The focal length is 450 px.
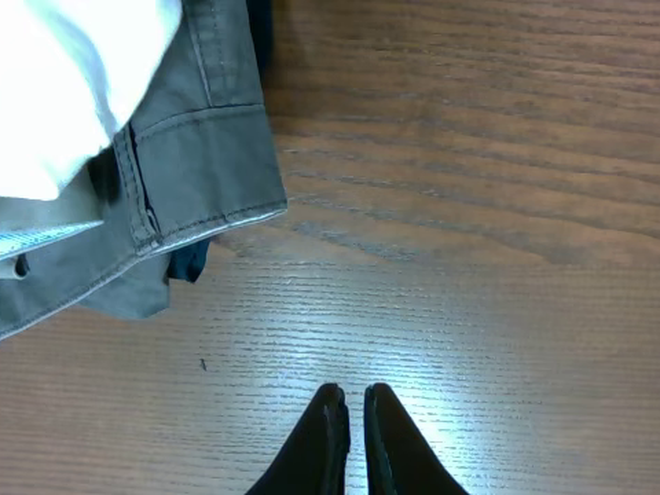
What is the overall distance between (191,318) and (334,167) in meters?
0.112

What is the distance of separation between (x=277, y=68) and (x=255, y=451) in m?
0.210

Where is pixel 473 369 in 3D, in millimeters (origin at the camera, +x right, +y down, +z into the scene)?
(79, 67, 240)

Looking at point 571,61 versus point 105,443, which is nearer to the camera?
point 571,61

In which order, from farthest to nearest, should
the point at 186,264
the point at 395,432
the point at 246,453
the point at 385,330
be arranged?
the point at 246,453 > the point at 385,330 > the point at 186,264 > the point at 395,432

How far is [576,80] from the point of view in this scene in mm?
208

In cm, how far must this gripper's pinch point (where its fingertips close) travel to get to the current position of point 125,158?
11.1

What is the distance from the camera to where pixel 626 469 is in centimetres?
24.4

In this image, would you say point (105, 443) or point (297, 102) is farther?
point (105, 443)

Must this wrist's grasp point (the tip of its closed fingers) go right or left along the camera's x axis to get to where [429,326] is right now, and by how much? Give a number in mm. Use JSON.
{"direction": "right", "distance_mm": 49}

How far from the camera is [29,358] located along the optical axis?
0.258 metres

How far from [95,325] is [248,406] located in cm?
9.5

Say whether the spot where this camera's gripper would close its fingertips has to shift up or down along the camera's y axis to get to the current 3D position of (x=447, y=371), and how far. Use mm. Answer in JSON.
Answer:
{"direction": "down", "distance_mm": 34}

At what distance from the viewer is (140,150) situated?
0.149 metres

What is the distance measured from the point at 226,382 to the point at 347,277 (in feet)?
0.299

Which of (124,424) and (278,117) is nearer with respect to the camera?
(278,117)

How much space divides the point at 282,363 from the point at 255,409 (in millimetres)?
33

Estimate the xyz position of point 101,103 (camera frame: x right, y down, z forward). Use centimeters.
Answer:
(-6.2, -3.9, 12.5)

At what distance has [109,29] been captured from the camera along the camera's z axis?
0.398 feet

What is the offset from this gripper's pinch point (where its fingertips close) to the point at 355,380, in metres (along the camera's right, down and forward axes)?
(0.009, 0.039, 0.151)

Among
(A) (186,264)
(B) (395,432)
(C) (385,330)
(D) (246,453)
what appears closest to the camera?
(B) (395,432)

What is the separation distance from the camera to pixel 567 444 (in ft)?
0.800

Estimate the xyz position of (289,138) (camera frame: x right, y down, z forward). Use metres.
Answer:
(-0.020, -0.054, 0.224)

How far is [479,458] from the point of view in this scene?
249 mm

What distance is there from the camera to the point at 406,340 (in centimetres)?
23.9

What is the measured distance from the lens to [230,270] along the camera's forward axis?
0.239m

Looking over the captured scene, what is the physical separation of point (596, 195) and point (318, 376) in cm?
17.4
